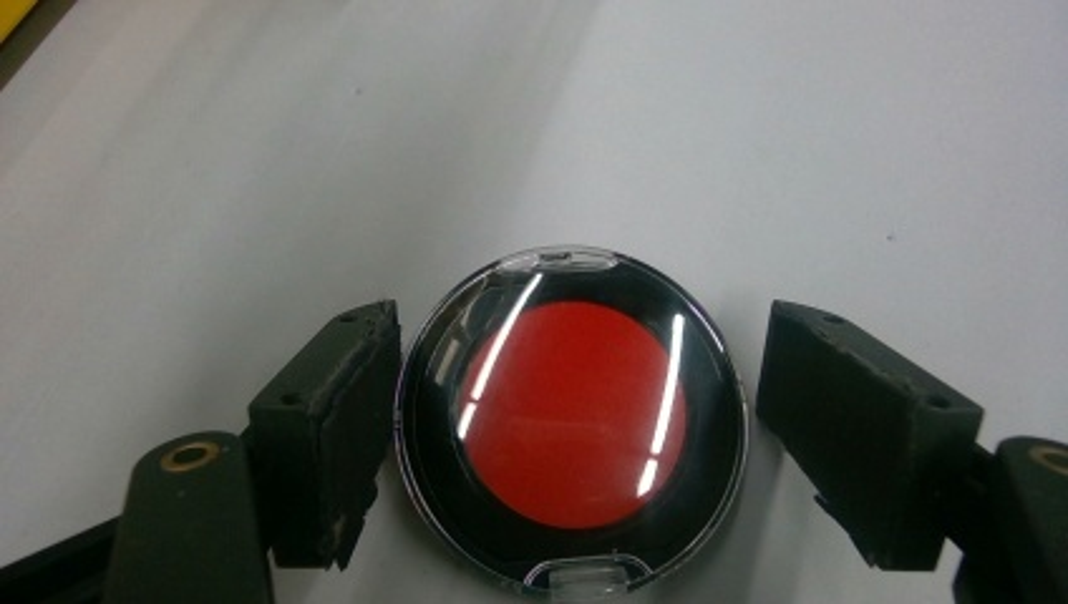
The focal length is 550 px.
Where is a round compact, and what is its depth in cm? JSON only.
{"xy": [573, 401], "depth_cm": 8.5}
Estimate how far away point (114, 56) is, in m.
0.139
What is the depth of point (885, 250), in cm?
11.9
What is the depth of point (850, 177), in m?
0.126
